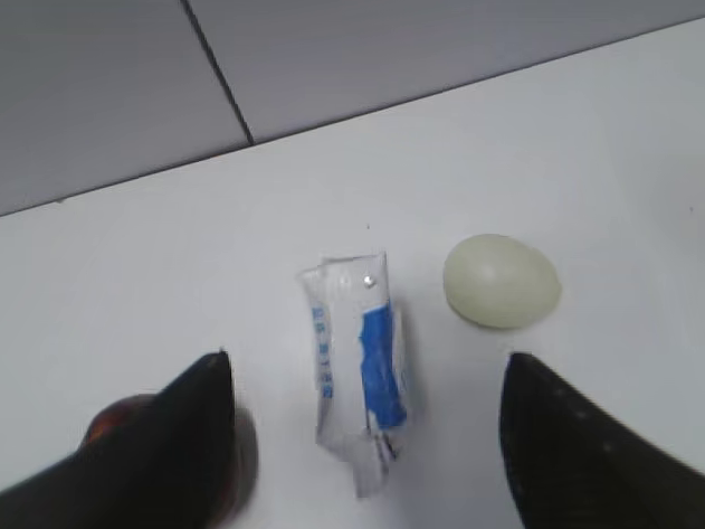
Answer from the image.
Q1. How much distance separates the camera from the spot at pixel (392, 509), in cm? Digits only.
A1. 23.8

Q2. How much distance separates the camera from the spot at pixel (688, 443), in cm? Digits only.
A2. 23.1

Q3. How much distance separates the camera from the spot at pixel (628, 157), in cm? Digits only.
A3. 30.1

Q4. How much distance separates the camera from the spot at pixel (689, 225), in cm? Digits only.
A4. 27.7

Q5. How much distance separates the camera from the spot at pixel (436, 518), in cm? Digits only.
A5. 23.4

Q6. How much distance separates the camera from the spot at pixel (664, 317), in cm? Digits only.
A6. 25.7

